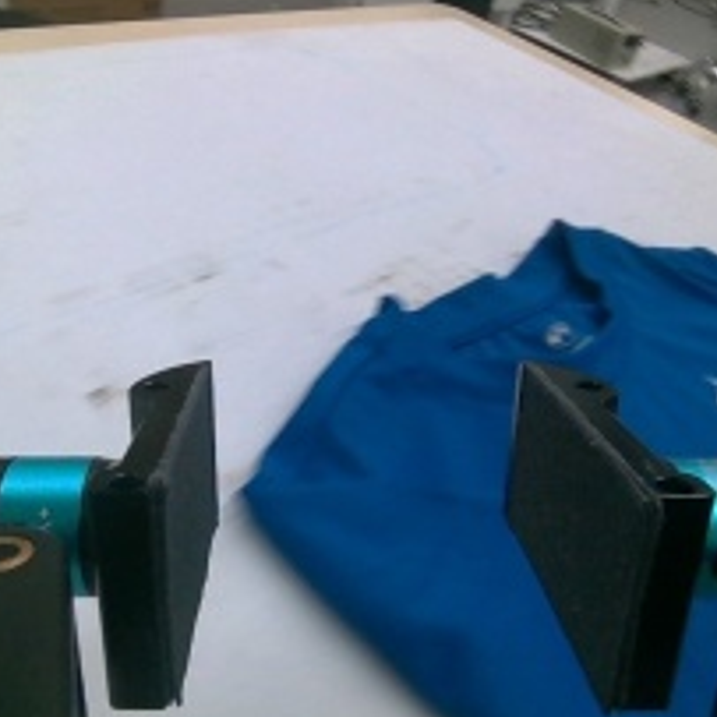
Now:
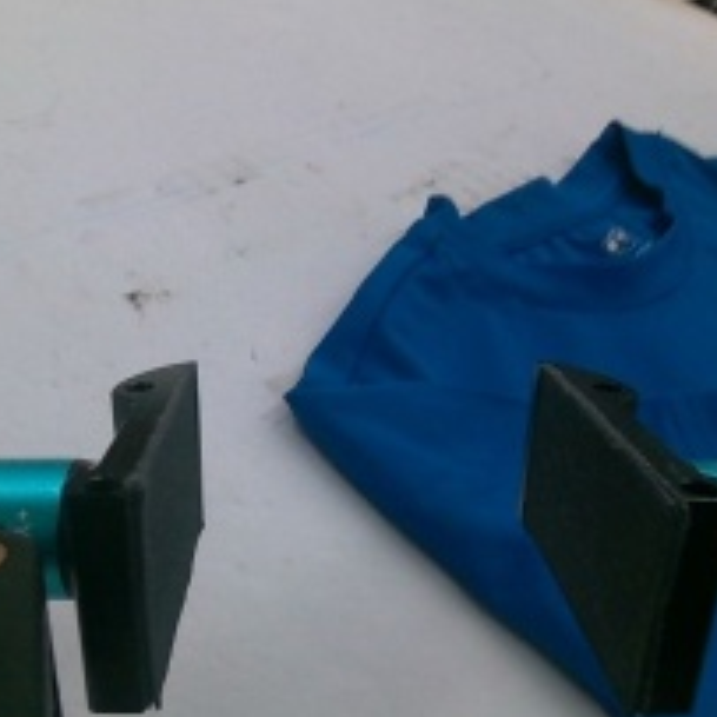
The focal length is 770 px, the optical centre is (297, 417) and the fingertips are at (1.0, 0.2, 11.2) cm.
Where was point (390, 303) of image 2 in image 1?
[340, 399]
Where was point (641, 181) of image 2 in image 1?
[583, 276]
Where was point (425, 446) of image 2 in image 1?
[369, 541]
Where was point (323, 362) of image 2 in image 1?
[276, 457]
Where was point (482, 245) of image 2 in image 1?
[430, 341]
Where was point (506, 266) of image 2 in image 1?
[452, 362]
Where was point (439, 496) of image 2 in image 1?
[381, 591]
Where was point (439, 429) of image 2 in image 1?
[383, 523]
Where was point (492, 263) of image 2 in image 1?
[439, 359]
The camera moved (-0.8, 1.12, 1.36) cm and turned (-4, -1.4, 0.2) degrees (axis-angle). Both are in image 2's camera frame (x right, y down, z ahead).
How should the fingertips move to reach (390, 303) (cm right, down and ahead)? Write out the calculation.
Same point in image 1: (340, 399)
Lens distortion: small
With the camera's turn undone = (340, 399) rotated by (4, 1.4, -0.2) degrees = (359, 345)
Disparity in y = 345 - 303 = 42 px
Pixels from centre = 345 - 417 = -72 px
Depth = (focal length × move down - pixels from centre × move ahead) / disparity = (770 × 1.12 - (-72) × 1.36) / 42 = (862.4 - (-97.92)) / 42 = 960.32 / 42 = 22.9 cm
Right of the camera = (x - centre x) × depth / focal length = (390 - 297) × 22.9 / 770 = 2.8 cm
Down from the camera = (y - centre y) × depth / focal length = (303 - 417) × 22.9 / 770 = -3.4 cm
From the fingertips = (right, down, depth) - fingertips = (2.8, -3.4, 22.9) - (1.0, 0.2, 11.2) = (1.8, -3.6, 11.7) cm
Would closing now pinch that exact spot? no
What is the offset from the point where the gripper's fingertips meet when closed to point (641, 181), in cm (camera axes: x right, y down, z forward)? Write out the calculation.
Same point in image 1: (583, 276)
Lens distortion: small
With the camera's turn undone = (583, 276) rotated by (4, 1.4, -0.2) degrees = (609, 217)
Disparity in y = 217 - 181 = 36 px
Pixels from centre = 217 - 417 = -200 px
Depth = (focal length × move down - pixels from centre × move ahead) / disparity = (770 × 1.12 - (-200) × 1.36) / 36 = (862.4 - (-272)) / 36 = 1134.4 / 36 = 31.5 cm
Right of the camera = (x - centre x) × depth / focal length = (641 - 297) × 31.5 / 770 = 14.1 cm
Down from the camera = (y - centre y) × depth / focal length = (181 - 417) × 31.5 / 770 = -9.7 cm
From the fingertips = (right, down, depth) - fingertips = (14.1, -9.7, 31.5) - (1.0, 0.2, 11.2) = (13.1, -9.9, 20.3) cm
Would closing now pinch that exact spot? no
